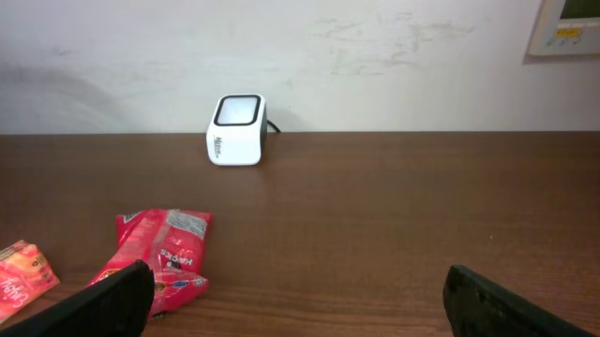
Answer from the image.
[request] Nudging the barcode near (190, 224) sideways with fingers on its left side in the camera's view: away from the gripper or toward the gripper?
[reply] Toward the gripper
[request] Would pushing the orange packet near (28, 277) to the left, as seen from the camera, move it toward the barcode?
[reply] No
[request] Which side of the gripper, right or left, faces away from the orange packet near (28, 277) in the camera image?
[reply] Right
